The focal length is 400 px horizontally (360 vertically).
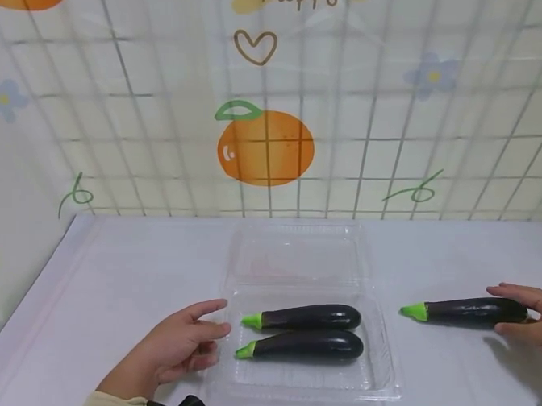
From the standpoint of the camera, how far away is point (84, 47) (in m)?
0.56

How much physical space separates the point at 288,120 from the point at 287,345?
1.180 feet

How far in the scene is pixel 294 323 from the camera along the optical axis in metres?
0.54

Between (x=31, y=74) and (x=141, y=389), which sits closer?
(x=141, y=389)

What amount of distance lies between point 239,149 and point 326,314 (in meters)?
0.32

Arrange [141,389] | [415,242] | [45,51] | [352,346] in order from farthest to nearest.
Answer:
[415,242] → [45,51] → [352,346] → [141,389]

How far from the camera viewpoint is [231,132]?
633mm

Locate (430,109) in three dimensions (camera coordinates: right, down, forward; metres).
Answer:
(0.226, -0.145, 0.587)

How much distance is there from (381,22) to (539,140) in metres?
0.32

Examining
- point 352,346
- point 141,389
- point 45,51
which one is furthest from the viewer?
point 45,51

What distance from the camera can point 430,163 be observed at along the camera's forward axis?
2.154 ft

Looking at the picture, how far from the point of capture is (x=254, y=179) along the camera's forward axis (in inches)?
27.62

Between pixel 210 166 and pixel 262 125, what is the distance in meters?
0.13

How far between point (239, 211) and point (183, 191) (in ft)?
0.37

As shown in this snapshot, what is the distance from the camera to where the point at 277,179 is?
2.291ft

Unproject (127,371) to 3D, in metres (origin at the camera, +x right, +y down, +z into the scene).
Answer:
(-0.152, 0.198, 0.405)

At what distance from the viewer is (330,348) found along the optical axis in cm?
51.6

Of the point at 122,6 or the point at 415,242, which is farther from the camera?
the point at 415,242

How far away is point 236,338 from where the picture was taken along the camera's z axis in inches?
21.25

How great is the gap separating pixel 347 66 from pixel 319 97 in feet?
0.19

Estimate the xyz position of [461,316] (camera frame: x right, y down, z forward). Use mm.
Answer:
(263, 175, 550)

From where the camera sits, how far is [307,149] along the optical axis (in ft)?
2.14

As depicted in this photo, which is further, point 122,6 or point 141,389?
point 122,6
